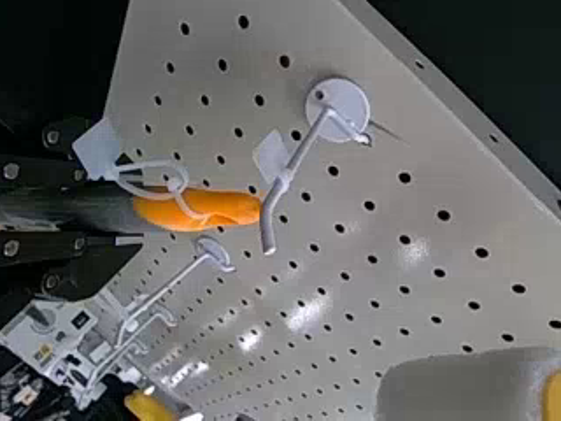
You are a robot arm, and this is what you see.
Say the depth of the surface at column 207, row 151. about 26.3 centimeters
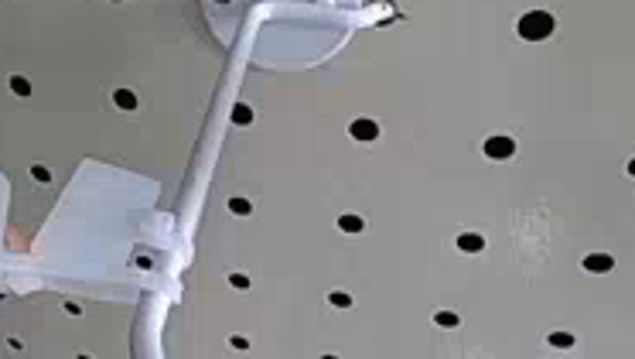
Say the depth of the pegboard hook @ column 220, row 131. about 12.0 centimeters
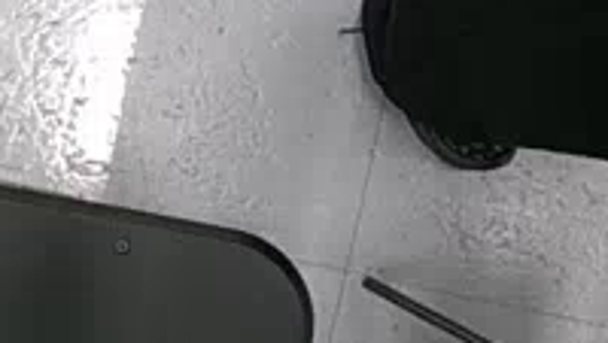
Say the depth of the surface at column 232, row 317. about 42.1 centimeters
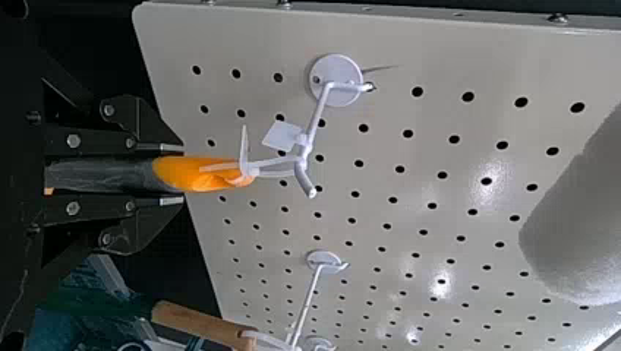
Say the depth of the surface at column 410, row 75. about 18.5 centimeters
